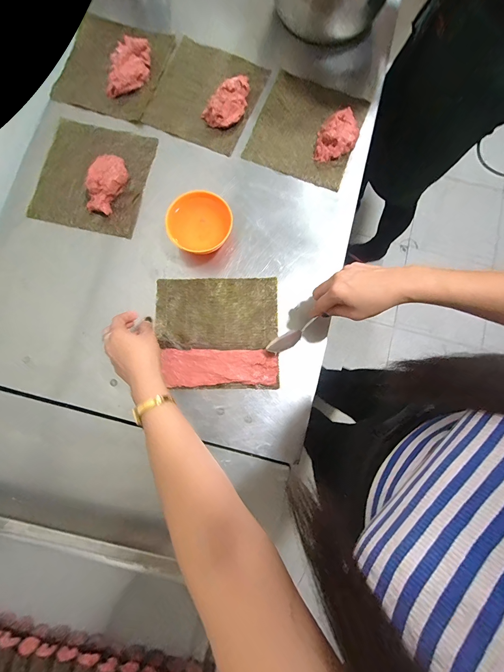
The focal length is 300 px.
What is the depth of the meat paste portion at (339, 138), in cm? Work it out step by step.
Opposite edges: (337, 111), (336, 160)
True span ≈ 8.8 cm
Span in the image = √((337 - 336)² + (160 - 111)²) = 49 px
Distance from the camera = focal length × true span / span in the image = 300 × 8.8 / 49 = 53.9 cm
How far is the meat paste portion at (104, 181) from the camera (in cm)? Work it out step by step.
Opposite edges: (106, 154), (106, 216)
True span ≈ 10.7 cm
Span in the image = 216 - 154 = 62 px
Distance from the camera = focal length × true span / span in the image = 300 × 10.7 / 62 = 51.8 cm
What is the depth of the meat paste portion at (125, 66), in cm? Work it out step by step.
Opposite edges: (127, 35), (118, 97)
True span ≈ 11.7 cm
Span in the image = √((127 - 118)² + (97 - 35)²) = 63 px
Distance from the camera = focal length × true span / span in the image = 300 × 11.7 / 63 = 55.7 cm
